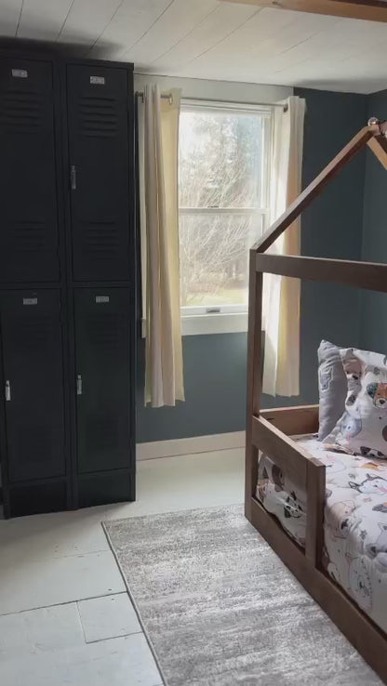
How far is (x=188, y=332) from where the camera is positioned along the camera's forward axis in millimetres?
3576

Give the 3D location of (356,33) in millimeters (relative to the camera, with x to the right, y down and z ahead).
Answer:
(660, -1251, 2516)

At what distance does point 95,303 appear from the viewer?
2.89 metres

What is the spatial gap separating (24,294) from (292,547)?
61.9 inches

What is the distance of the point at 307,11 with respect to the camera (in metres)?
2.16

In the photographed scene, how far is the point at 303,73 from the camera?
10.6 feet

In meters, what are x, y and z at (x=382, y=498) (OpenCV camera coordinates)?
(0.67, 0.55, 2.21)

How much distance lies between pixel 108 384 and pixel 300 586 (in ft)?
4.09

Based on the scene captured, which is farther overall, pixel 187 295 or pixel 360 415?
pixel 187 295

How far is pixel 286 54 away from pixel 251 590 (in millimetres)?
2322

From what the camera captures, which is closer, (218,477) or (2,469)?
(2,469)

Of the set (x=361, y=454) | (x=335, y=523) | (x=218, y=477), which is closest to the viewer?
(x=335, y=523)

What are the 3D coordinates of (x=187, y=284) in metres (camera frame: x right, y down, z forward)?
(-0.04, -0.34, 3.61)

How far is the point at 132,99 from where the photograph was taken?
111 inches

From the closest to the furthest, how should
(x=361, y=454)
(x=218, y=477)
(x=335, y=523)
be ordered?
(x=335, y=523), (x=361, y=454), (x=218, y=477)

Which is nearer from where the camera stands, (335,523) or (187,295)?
(335,523)

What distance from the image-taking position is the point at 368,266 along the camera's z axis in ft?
6.31

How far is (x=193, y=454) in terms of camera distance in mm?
3721

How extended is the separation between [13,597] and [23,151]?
5.96 ft

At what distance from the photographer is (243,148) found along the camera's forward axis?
359cm

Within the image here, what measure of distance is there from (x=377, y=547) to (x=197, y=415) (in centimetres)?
188

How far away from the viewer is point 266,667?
1961 millimetres

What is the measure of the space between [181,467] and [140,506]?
51 centimetres
